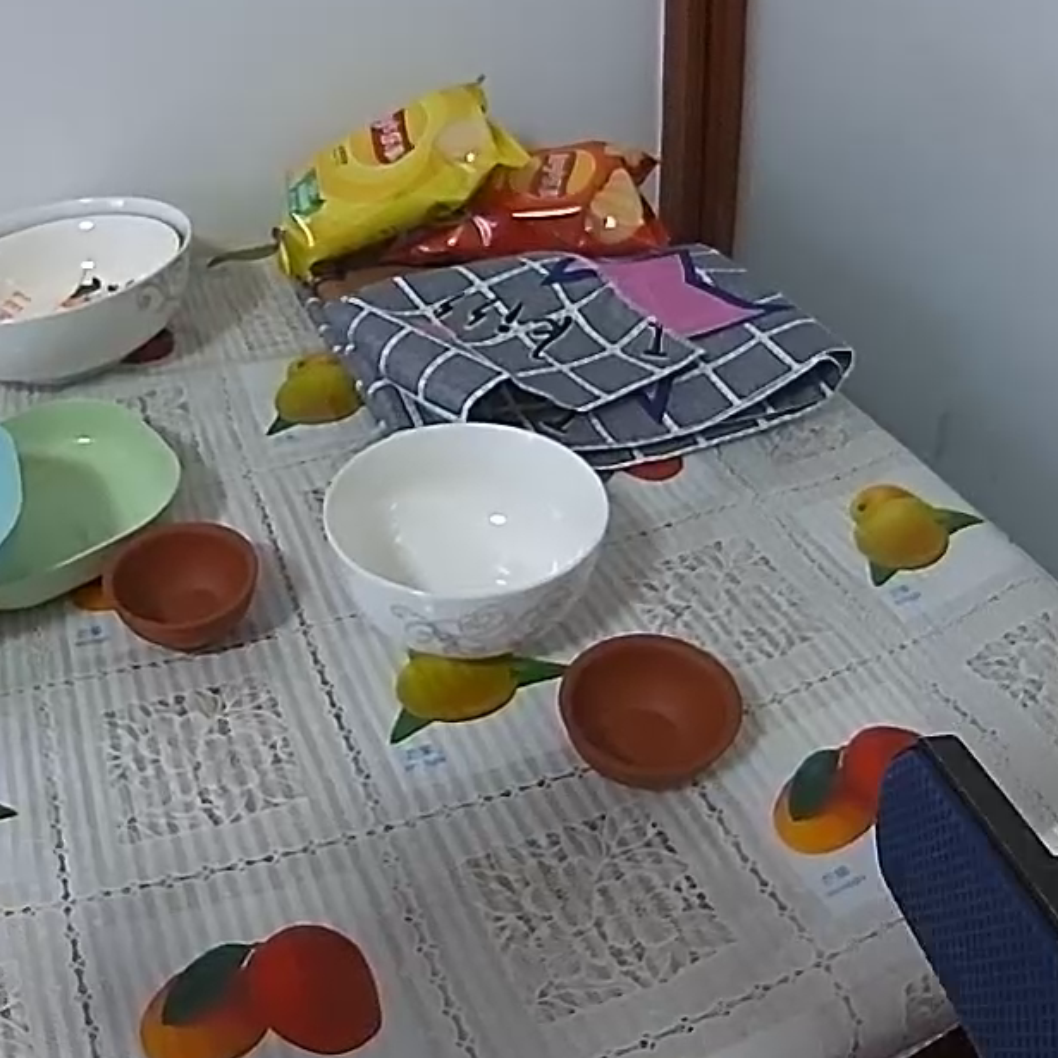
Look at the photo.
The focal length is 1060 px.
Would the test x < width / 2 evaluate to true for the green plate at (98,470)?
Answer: yes
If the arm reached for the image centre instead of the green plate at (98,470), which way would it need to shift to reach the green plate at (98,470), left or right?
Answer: left
